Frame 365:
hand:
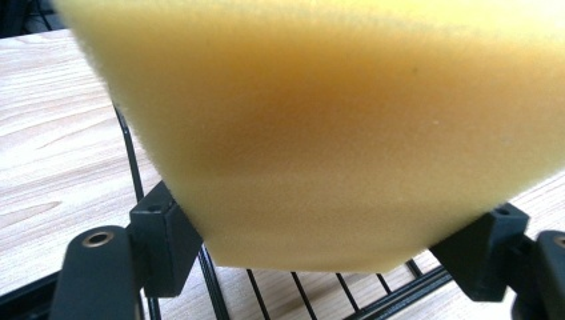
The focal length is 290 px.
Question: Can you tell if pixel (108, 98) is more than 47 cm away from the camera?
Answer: no

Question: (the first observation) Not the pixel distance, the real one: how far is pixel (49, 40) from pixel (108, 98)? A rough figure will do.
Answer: 9 cm

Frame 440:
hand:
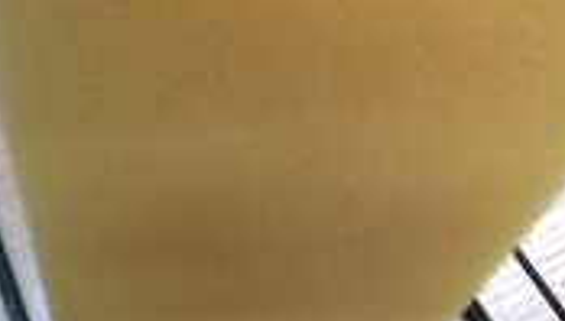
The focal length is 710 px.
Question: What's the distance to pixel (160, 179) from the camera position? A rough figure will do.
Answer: 8 cm

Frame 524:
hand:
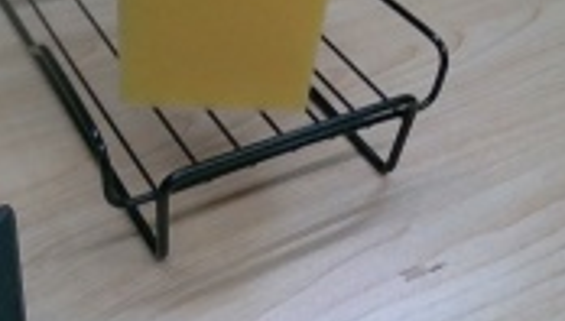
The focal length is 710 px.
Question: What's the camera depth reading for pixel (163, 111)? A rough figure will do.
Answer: 31 cm

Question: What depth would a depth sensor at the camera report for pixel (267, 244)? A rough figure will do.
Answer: 27 cm

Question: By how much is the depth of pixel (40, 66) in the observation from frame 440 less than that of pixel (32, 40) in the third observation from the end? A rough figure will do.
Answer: 18 cm

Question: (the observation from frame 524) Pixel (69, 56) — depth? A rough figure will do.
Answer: 33 cm

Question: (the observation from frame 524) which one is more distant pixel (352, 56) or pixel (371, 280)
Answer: pixel (352, 56)

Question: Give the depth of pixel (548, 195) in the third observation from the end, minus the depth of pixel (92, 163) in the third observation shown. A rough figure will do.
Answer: -8 cm

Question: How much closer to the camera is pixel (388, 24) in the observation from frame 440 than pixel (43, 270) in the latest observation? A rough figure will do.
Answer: 18 cm

